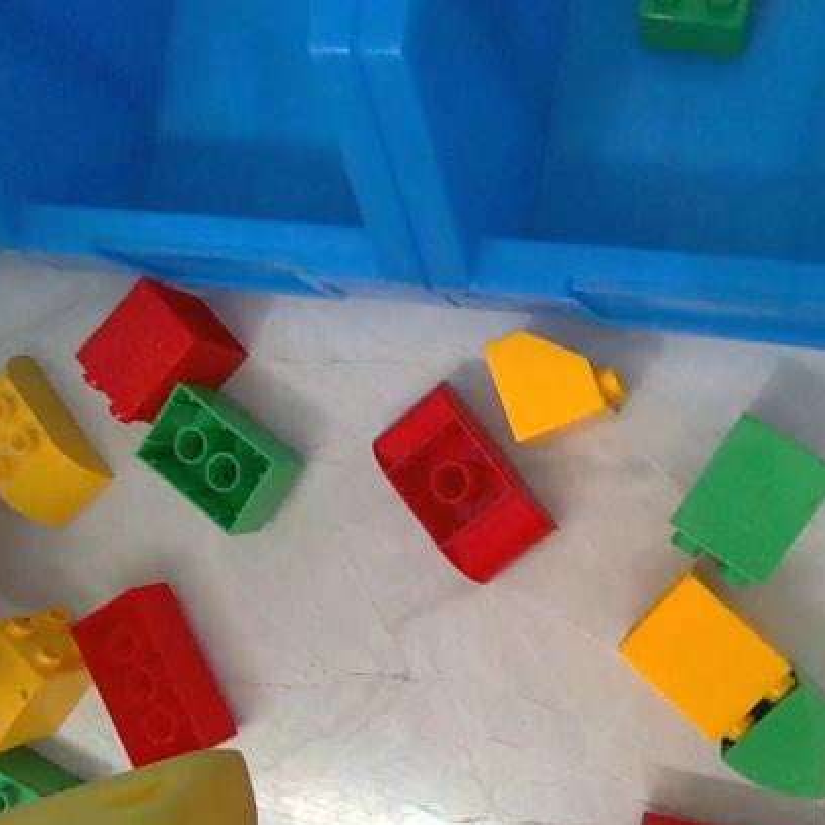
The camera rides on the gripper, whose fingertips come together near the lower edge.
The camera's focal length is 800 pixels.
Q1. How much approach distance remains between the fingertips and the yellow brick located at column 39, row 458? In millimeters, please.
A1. 202 mm

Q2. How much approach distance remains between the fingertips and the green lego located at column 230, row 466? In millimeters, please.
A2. 187 mm

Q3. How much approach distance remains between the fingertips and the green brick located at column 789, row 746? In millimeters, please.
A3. 100 mm

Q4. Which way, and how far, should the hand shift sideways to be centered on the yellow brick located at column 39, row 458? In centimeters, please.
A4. 18.4 cm left

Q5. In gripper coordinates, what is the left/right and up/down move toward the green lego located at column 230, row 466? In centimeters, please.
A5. 10.6 cm left / 4.4 cm down

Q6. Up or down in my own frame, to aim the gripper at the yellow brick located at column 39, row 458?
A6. down

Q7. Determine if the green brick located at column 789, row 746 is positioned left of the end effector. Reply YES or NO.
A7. NO

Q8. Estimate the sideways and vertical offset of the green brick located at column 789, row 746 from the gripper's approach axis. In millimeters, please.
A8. 72 mm right / 90 mm down

